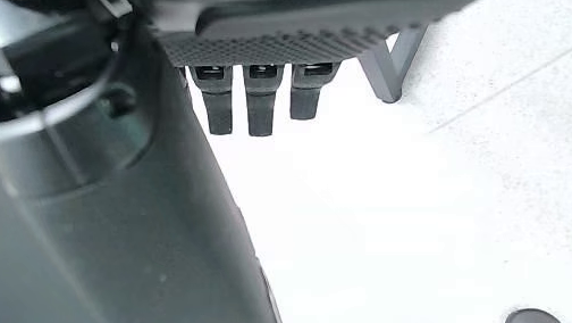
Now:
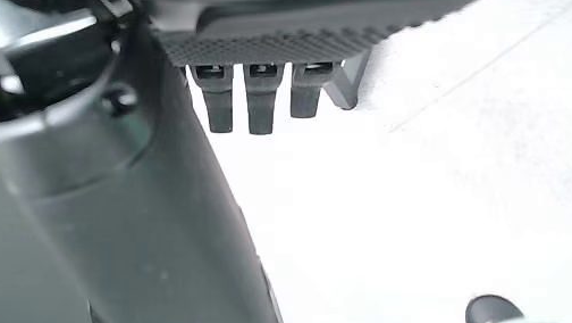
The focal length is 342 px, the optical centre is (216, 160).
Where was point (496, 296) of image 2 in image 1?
[541, 311]
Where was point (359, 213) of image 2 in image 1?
[394, 212]
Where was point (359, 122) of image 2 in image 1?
[399, 117]
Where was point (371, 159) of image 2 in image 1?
[412, 157]
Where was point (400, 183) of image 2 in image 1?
[442, 184]
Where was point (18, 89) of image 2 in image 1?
on the gripper
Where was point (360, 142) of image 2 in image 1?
[401, 138]
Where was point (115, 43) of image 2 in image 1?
on the gripper
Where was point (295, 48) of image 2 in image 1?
on the gripper
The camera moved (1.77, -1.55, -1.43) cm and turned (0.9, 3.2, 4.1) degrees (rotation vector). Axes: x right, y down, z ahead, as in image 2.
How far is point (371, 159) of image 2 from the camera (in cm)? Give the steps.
Match in image 1: (412, 157)
Lens distortion: small
Corrected for the turn = (412, 157) rotated by (-0.9, -3.2, -4.1) degrees = (387, 149)
Shift in x = 387 - 371 = 16 px
Pixels from centre = 387 - 216 = 171 px
Depth = (focal length * move right - pixels from centre * move ahead) / shift = (342 * 1.77 - 171 * (-1.43)) / 16 = (605.34 - (-244.53)) / 16 = 849.87 / 16 = 53.1 cm
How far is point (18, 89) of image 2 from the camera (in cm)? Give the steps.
Match in image 1: it moves with the camera, so can't triangulate
Depth by eye ~ 5.3 cm
